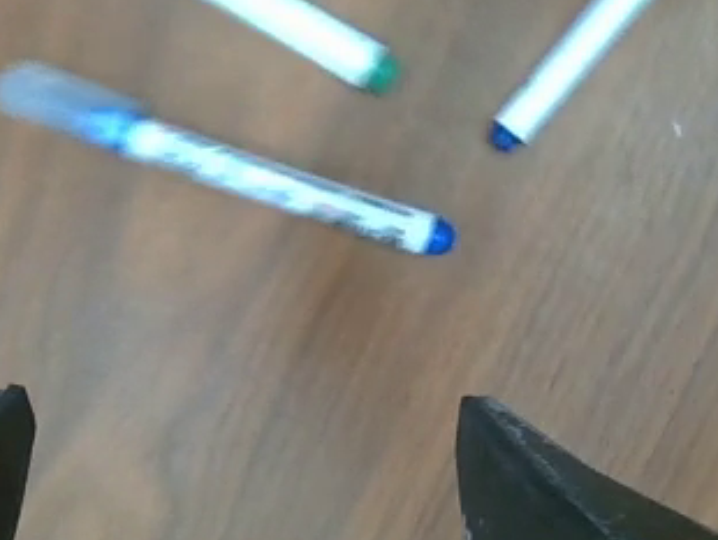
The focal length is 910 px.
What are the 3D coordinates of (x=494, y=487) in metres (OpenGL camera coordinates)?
(0.018, -0.030, -0.125)

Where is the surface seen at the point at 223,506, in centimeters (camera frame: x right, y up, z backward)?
(-4.1, -7.1, -27.0)

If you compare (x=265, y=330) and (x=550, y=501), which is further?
(x=265, y=330)

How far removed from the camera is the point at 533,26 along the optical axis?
0.811 feet

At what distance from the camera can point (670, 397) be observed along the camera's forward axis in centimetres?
26.0

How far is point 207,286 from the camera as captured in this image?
0.855 ft

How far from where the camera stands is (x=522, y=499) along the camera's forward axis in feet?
0.360

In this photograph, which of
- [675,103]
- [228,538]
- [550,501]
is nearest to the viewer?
[550,501]

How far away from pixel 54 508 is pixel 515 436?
0.193 metres

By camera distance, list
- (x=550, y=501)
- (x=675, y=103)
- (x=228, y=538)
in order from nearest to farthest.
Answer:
(x=550, y=501), (x=675, y=103), (x=228, y=538)

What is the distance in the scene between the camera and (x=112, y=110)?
9.72 inches

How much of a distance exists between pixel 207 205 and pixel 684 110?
133 millimetres

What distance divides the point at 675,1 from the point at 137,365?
0.181 metres

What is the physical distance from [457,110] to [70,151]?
0.111m

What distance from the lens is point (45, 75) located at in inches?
9.83

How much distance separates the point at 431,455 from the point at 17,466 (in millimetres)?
151

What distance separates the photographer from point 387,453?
266 mm

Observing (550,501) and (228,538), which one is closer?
(550,501)

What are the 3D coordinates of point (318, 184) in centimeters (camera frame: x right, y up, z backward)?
(-1.1, 2.3, -24.7)

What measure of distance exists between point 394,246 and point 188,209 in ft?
0.197

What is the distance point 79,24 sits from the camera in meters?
0.252

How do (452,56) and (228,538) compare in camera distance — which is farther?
(228,538)

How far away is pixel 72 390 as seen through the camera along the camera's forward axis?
0.267 metres
